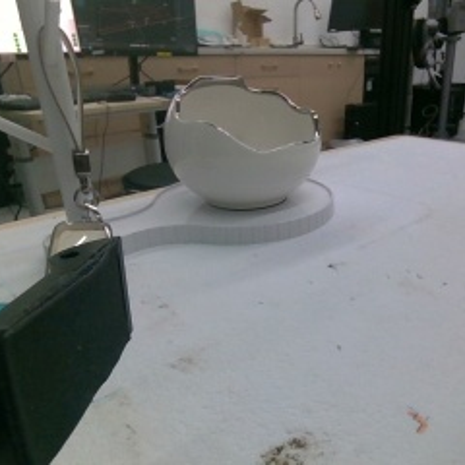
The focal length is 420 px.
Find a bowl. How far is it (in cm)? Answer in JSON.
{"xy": [214, 157], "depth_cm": 32.2}
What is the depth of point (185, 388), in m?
0.186
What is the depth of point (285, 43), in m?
3.279
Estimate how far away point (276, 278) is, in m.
0.279
